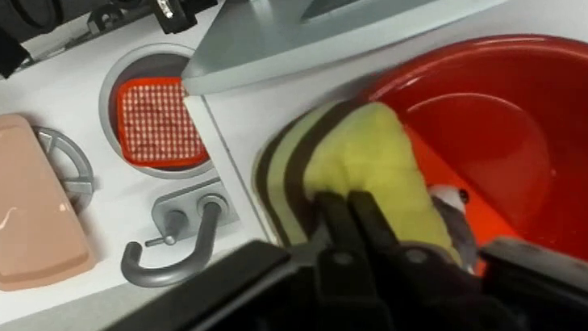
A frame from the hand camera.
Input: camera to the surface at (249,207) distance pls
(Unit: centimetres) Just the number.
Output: 29.5
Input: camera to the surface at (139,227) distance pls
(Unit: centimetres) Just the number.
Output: 73.9
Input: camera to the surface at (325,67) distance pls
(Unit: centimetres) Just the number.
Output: 26.9
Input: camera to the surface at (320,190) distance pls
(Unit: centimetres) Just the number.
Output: 17.4
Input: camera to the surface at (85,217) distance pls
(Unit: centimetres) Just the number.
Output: 73.4
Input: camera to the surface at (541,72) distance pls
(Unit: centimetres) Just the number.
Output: 24.3
